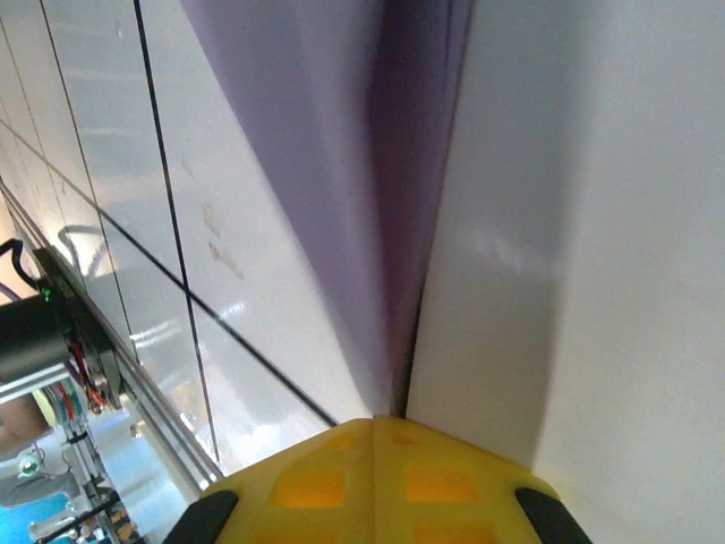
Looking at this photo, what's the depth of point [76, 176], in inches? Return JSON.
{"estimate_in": 9.1}
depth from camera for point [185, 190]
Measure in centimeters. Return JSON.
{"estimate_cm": 13.1}
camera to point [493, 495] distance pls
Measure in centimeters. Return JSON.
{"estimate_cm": 6.1}
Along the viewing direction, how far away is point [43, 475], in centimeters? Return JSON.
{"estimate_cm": 116.0}
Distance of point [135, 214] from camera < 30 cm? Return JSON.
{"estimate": true}
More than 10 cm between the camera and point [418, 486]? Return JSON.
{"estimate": false}
